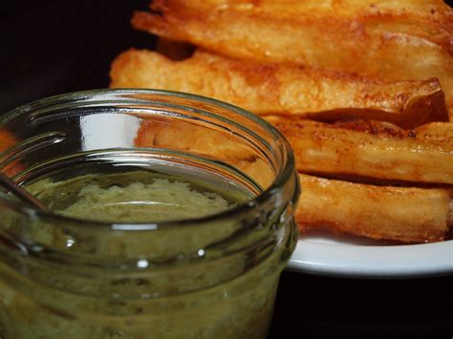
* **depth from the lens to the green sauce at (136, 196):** 26.9 cm.
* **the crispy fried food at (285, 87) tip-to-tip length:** 9.5 cm.
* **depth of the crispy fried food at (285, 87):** 34.1 cm.
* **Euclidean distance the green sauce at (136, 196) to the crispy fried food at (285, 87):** 8.6 cm.
